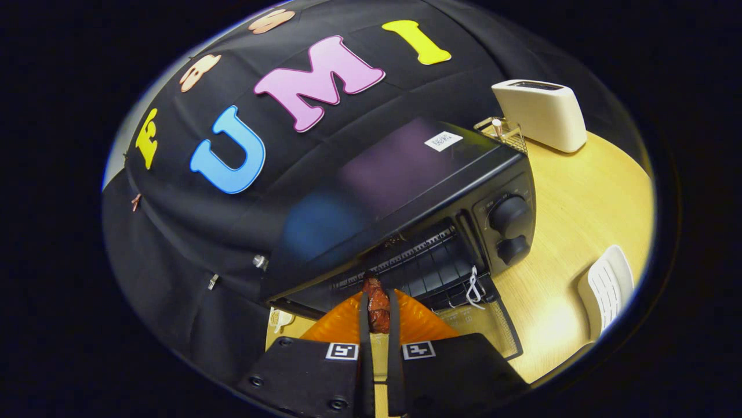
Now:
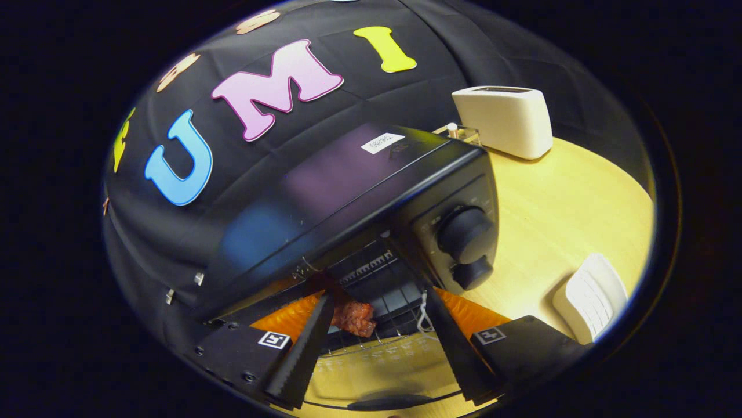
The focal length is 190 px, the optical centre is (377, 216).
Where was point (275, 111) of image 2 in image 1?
[322, 103]
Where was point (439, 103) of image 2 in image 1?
[479, 92]
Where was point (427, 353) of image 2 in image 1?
[470, 324]
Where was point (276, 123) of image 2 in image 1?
[325, 115]
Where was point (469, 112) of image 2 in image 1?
[509, 106]
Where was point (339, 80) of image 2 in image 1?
[381, 73]
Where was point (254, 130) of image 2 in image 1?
[305, 122]
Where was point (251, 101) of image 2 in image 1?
[298, 95]
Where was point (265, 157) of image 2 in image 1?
[317, 146]
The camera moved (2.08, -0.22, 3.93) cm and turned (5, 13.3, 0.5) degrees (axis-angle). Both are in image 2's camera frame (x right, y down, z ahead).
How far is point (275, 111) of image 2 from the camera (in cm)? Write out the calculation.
Same point in image 1: (322, 103)
Lens distortion: too large to triangulate
Depth by eye: about 41.1 cm
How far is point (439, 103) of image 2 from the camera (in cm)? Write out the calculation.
Same point in image 1: (479, 92)
Lens distortion: too large to triangulate
Depth by eye: about 55.0 cm
